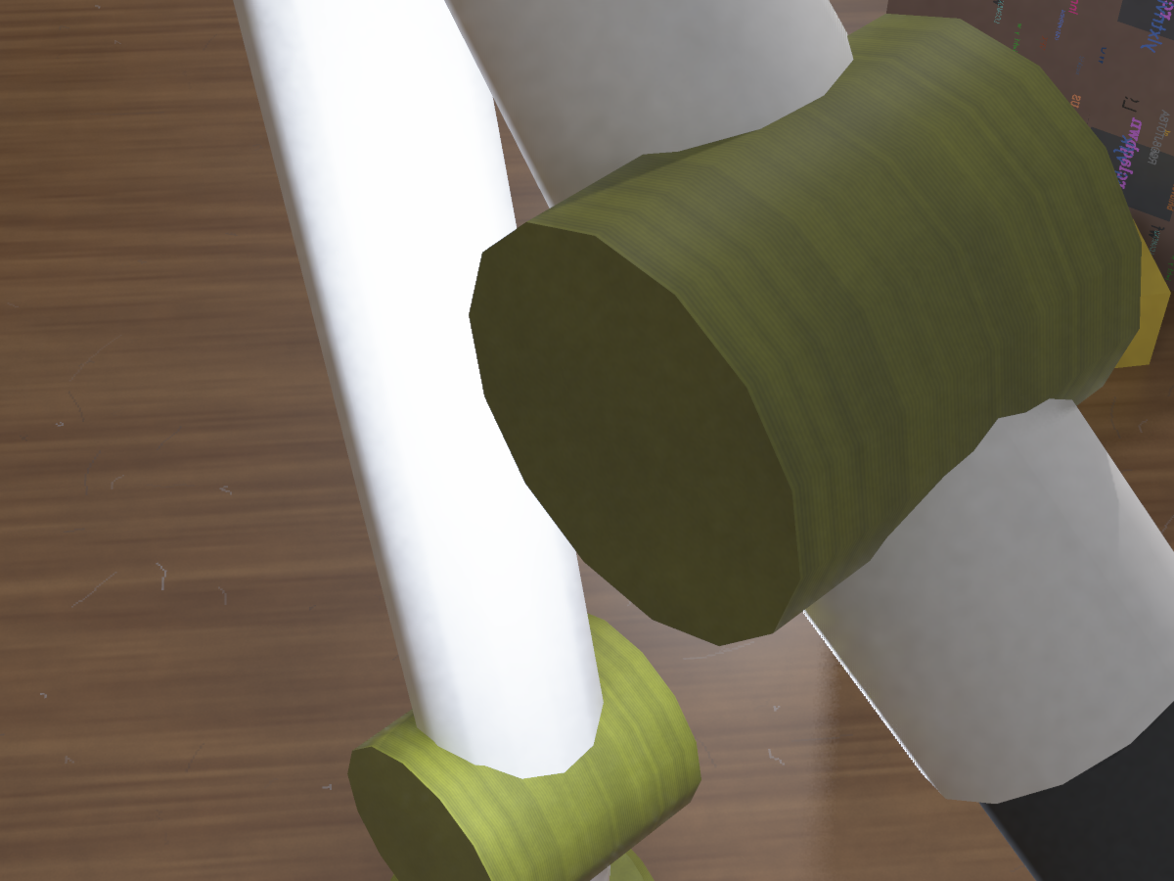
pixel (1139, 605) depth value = 311 mm.
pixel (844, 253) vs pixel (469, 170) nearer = Pixel (844, 253).
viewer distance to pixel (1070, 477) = 307 mm.
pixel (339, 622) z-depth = 769 mm.
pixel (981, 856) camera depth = 712 mm.
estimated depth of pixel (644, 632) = 769 mm.
